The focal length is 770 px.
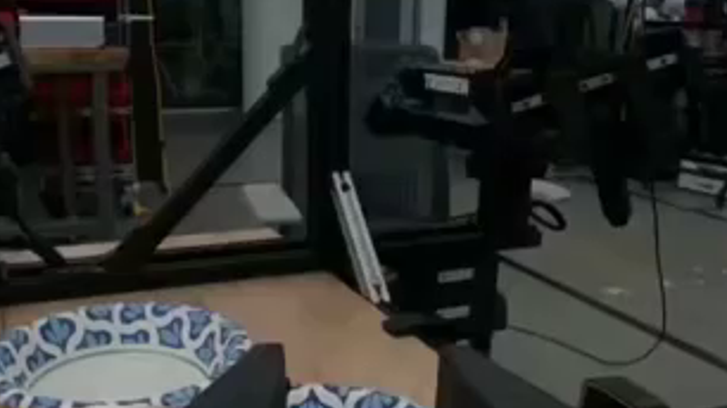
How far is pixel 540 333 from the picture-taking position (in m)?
2.87

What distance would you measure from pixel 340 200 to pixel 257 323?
175 mm

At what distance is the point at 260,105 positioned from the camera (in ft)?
2.52

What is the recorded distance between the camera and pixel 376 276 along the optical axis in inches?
30.08

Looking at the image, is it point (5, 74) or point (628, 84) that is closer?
point (5, 74)

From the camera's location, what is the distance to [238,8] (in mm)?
5006

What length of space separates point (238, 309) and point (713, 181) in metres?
4.85

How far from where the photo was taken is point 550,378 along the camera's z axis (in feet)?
8.27

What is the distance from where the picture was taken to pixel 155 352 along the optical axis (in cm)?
58.8

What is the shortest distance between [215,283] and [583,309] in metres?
2.59

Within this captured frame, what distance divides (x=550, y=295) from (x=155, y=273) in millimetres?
2722

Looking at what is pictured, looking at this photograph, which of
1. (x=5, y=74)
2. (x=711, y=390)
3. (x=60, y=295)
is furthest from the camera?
(x=711, y=390)

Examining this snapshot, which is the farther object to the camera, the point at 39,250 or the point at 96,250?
the point at 96,250

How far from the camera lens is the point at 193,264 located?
2.587ft

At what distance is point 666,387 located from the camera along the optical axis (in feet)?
8.15

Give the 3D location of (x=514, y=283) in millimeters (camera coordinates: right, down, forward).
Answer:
(651, 352, 3404)

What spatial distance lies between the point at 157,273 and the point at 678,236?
12.936 feet

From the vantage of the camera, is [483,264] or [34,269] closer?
[34,269]

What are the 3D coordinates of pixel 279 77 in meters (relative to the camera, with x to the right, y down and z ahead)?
(-0.085, -0.125, 0.767)

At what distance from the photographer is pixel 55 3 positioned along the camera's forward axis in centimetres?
394.6

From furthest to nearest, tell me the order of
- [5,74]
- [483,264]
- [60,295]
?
[483,264] → [60,295] → [5,74]

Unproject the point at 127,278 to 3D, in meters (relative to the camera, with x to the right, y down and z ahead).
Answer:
(-0.238, 0.075, 0.754)

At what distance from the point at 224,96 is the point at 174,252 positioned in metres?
4.35
